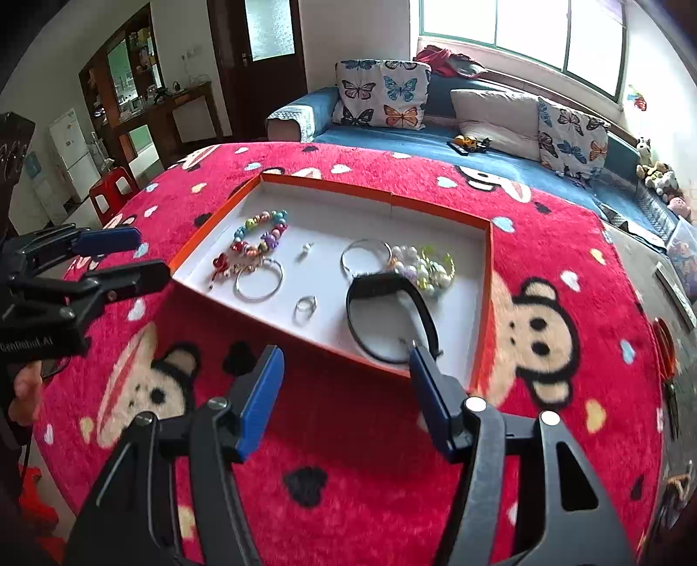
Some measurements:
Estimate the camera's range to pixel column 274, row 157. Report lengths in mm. roughly 434 mm
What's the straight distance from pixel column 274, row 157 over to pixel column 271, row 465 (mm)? roughly 465 mm
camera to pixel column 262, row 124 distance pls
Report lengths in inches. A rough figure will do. roughly 82 in
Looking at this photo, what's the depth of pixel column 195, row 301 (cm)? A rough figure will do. roughly 24 cm
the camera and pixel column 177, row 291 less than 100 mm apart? no
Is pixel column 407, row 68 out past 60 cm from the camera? yes
